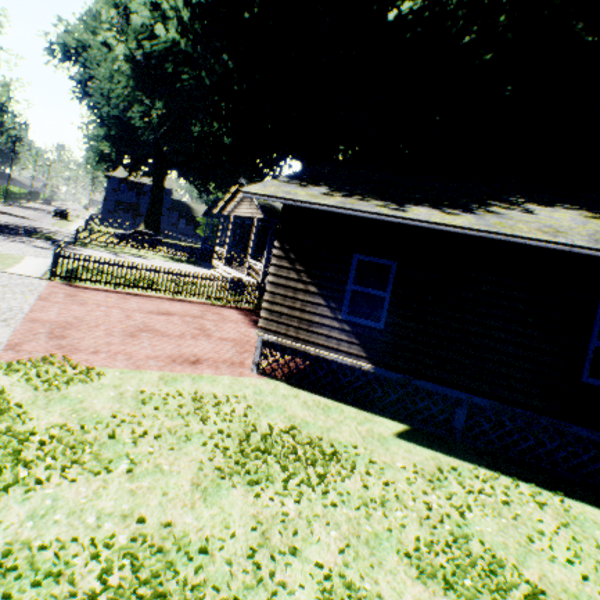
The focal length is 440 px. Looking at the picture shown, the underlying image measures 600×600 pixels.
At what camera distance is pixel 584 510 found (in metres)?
8.24

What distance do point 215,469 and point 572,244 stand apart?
708cm

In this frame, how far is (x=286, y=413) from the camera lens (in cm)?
955

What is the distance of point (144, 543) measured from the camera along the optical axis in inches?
199

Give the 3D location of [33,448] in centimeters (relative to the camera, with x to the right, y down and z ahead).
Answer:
(-373, 204, 628)

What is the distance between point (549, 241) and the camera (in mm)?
8072

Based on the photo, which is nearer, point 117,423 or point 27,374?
point 117,423

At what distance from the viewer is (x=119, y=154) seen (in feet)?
176

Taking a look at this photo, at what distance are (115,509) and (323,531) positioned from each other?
102 inches

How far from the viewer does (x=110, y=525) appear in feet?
16.8

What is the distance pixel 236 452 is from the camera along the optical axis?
740 centimetres

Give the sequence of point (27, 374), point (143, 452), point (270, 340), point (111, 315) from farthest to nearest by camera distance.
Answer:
point (111, 315)
point (270, 340)
point (27, 374)
point (143, 452)

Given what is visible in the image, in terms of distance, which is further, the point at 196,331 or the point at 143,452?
the point at 196,331

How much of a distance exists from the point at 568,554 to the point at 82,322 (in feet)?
40.1

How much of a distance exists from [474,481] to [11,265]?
19344 millimetres

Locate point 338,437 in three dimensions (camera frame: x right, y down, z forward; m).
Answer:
(0.73, 2.63, 8.98)

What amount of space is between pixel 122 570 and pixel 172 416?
3668 mm

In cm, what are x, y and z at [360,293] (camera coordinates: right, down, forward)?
(279, -40, 2076)

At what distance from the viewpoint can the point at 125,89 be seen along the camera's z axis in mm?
18872

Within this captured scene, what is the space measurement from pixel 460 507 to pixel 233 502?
3.64 meters

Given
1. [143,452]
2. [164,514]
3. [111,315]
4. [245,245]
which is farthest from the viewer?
[245,245]

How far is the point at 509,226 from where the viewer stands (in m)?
8.74

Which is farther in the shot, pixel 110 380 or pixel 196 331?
pixel 196 331
